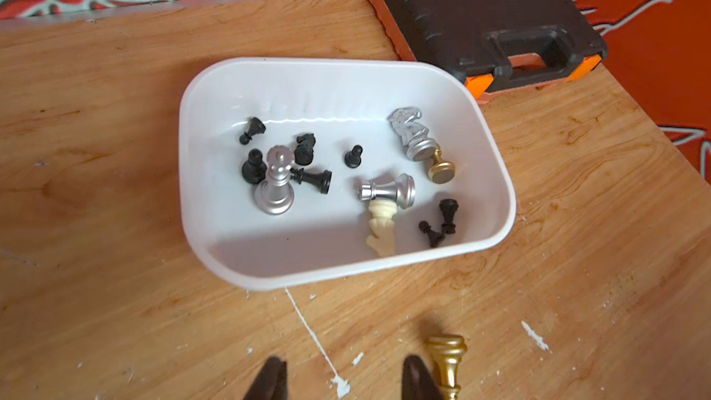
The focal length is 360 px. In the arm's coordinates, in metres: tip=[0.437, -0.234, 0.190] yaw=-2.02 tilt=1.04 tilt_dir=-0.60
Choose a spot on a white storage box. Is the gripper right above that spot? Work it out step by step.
White storage box: at (351, 266)
Spot straight below the gripper: (275, 393)
Offset right in the image ≈ 0.034 m
Offset up in the image ≈ 0.062 m
Image right, in the arm's axes = (cos(yaw), sin(yaw)) = (cos(-2.02), sin(-2.02)) = (-0.434, -0.901)
Image up, in the arm's axes = (-sin(yaw), cos(yaw)) = (0.901, -0.434)
Move = offset right × image right + offset up × image up = 0.034 × (-0.434, -0.901) + 0.062 × (0.901, -0.434) = (0.041, -0.058) m
Target = tip + move = (0.437, -0.234) + (0.041, -0.058) = (0.478, -0.292) m
Distance to move = √(0.041² + (-0.058)²) = 0.071 m
Lined up (within 0.02 m)? 0.071 ≥ 0.02, so no
